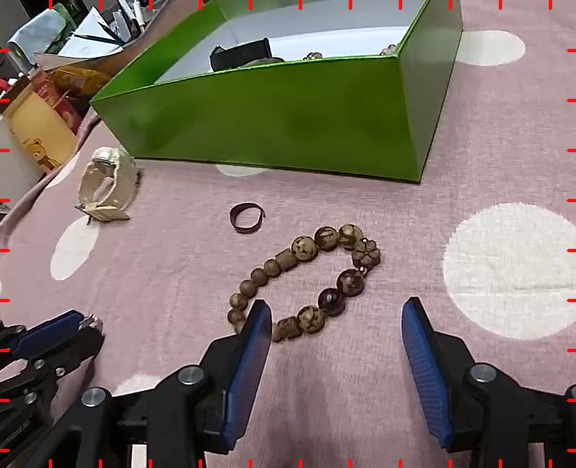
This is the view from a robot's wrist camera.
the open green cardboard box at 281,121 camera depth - 7 inches
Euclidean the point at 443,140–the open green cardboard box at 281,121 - 4 inches
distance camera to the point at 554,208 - 5 inches
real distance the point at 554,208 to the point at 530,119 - 3 inches
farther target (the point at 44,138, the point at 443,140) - The point at 44,138
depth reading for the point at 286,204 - 8 inches
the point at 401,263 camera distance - 6 inches
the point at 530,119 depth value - 7 inches
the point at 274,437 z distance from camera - 5 inches
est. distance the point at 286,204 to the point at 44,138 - 16 inches
